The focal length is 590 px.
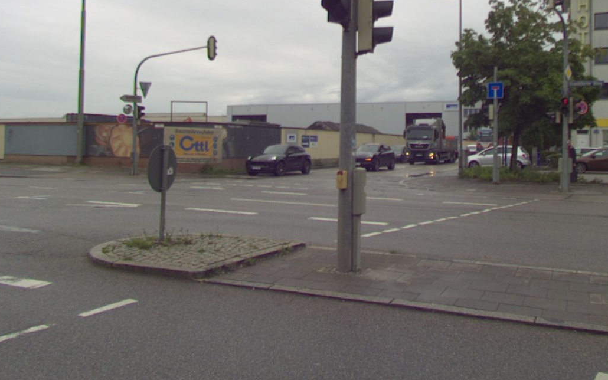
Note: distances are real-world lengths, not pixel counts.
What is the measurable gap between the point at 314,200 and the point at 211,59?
12.0 metres

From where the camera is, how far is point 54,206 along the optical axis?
13132mm

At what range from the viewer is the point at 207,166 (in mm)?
30200

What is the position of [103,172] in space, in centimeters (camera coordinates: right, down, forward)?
(-1016, -92, 3023)

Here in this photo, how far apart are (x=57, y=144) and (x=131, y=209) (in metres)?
23.0

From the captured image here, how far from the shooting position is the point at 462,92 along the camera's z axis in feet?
85.8

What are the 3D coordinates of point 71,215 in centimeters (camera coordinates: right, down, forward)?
(-438, 44, 1136)

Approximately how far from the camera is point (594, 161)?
108 ft

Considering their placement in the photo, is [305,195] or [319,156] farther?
[319,156]

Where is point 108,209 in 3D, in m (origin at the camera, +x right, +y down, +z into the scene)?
(-4.01, 0.38, 12.38)

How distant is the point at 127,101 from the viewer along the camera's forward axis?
2714 centimetres

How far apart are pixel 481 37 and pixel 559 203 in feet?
40.4

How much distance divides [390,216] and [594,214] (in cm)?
500

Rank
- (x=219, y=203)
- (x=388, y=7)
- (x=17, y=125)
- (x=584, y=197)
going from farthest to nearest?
(x=17, y=125), (x=584, y=197), (x=219, y=203), (x=388, y=7)

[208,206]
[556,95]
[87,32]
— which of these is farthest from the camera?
[87,32]

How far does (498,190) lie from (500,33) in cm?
628

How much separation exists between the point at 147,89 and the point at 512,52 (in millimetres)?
16297

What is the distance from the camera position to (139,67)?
27326 millimetres

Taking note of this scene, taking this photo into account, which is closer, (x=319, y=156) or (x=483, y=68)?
(x=483, y=68)

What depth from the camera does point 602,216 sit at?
12.9 metres

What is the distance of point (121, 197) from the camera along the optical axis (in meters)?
15.9

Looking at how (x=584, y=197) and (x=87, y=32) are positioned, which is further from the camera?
(x=87, y=32)

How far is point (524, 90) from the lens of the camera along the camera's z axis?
2254 centimetres
